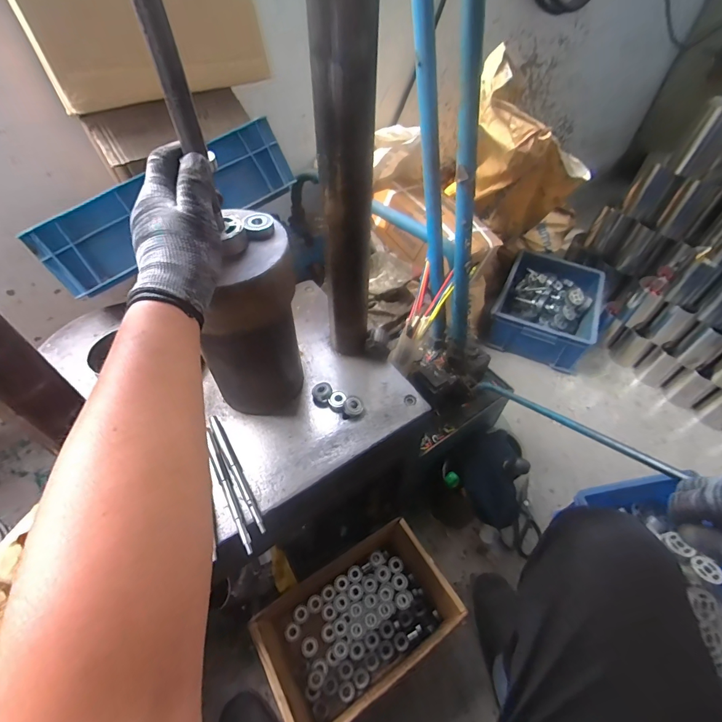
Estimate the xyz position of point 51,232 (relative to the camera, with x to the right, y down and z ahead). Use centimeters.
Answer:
(-46.4, -19.3, 55.3)

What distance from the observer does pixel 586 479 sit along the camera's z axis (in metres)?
0.921

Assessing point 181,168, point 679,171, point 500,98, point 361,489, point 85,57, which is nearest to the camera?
point 181,168

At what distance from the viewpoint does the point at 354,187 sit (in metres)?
0.430

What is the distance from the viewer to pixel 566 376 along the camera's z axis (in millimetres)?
1132

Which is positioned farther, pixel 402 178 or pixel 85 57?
pixel 402 178

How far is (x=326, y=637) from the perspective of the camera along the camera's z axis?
70.5cm

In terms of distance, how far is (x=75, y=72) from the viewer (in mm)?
502

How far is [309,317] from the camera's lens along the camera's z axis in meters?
0.700

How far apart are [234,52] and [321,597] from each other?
3.320 ft

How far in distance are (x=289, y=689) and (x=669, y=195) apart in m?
1.451

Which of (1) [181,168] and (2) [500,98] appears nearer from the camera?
(1) [181,168]

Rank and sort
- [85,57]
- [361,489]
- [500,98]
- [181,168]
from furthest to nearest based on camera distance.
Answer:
[500,98], [361,489], [85,57], [181,168]

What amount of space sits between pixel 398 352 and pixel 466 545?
49.5 cm

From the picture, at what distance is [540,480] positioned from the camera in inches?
36.58

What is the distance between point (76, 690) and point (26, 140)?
0.882 meters

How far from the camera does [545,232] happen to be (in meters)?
1.326

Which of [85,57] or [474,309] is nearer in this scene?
[85,57]

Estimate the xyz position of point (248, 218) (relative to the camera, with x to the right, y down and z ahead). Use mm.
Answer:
(-127, -161, 417)

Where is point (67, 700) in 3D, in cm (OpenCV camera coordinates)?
(-10.7, 12.5, 13.5)

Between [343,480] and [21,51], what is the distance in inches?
34.54

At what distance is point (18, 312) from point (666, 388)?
171.4 cm

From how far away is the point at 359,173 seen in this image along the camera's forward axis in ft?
1.391
